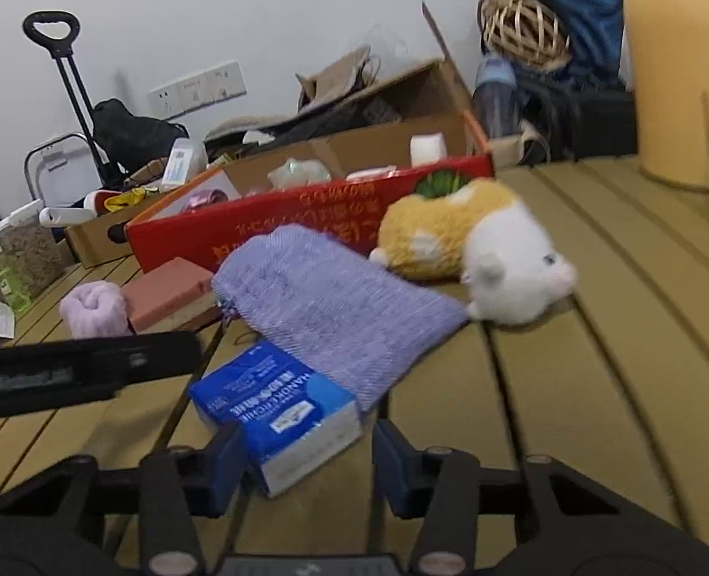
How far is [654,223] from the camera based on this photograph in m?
0.32

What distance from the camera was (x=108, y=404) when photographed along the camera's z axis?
10.35 inches

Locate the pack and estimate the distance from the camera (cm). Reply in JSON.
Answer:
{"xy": [275, 414], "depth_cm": 18.8}

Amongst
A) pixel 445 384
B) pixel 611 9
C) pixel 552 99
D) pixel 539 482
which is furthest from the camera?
pixel 611 9

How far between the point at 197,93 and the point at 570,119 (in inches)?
35.24

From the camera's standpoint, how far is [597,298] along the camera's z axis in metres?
0.25

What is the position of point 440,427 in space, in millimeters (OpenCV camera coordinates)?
(39, 61, 194)

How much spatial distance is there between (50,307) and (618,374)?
58.4cm

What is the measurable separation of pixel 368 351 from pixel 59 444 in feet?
0.67

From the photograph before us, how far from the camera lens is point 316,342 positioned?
0.795ft

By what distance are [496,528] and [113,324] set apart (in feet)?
0.84

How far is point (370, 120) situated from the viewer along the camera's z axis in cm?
70.1

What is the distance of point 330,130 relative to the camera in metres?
0.57

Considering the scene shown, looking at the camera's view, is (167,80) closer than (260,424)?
No

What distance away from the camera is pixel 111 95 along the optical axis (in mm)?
1032

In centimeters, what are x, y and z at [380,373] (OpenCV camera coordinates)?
(1.3, 4.2, 22.3)

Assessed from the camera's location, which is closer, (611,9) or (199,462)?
(199,462)

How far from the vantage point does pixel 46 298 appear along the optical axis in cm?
52.3
